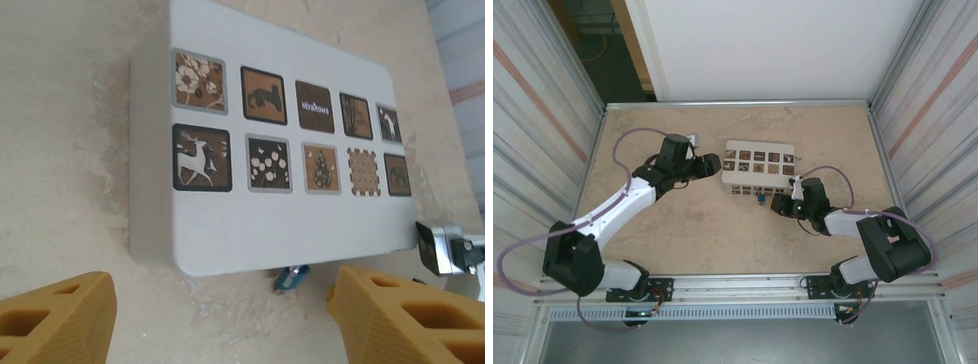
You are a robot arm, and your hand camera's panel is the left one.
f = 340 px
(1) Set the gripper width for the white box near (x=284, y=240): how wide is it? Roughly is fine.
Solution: 176 mm
